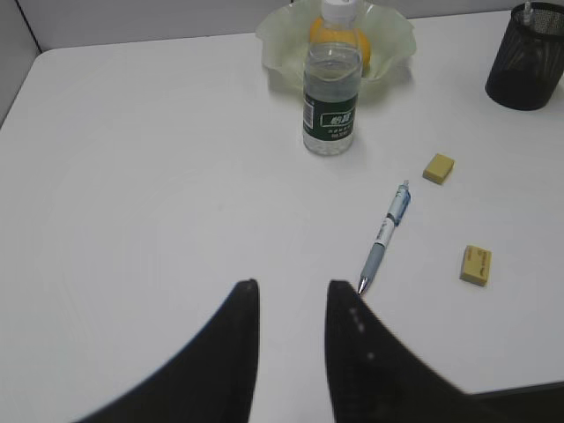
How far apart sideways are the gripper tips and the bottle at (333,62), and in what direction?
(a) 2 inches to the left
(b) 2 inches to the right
b
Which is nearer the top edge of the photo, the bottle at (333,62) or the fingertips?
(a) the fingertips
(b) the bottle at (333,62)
b
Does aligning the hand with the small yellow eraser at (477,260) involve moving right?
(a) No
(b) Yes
b
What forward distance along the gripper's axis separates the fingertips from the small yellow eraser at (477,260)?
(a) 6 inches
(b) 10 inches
b
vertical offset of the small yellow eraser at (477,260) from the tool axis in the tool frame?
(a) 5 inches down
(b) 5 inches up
a
